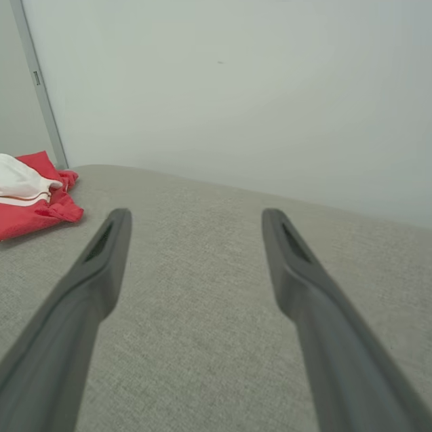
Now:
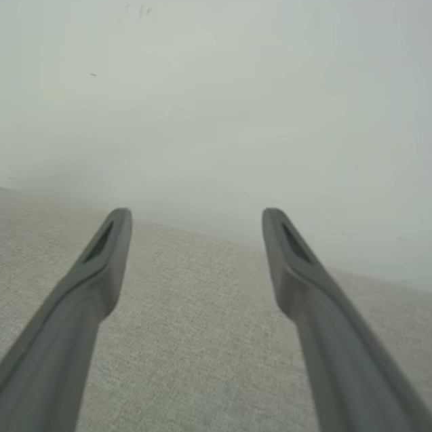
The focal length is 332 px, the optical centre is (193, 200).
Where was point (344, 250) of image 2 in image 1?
out of view
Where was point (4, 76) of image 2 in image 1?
[136, 70]
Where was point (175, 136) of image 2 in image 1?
[306, 117]
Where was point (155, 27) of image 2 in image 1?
[290, 13]
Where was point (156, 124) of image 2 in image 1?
[286, 106]
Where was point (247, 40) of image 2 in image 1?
[390, 18]
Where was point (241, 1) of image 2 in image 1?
out of view
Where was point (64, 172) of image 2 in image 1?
[190, 154]
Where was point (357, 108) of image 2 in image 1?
out of view
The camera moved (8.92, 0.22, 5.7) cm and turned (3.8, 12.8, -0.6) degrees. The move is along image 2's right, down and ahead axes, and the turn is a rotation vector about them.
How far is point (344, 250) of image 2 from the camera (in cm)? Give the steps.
In image 1: out of view, so can't triangulate
Estimated depth ≈ 46.6 cm
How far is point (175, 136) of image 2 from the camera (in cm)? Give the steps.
In image 1: (306, 117)
Lens distortion: small
Without the rotation = (306, 117) rotated by (-3.8, -12.8, 0.6) degrees = (228, 144)
Shift in x = 228 - 175 = 53 px
Pixels from centre = 228 - 193 = 35 px
Depth = (focal length × move right - pixels from centre × move ahead) / shift = (332 × 8.92 - 35 × 5.7) / 53 = (2961.44 - 199.5) / 53 = 2761.94 / 53 = 52.1 cm
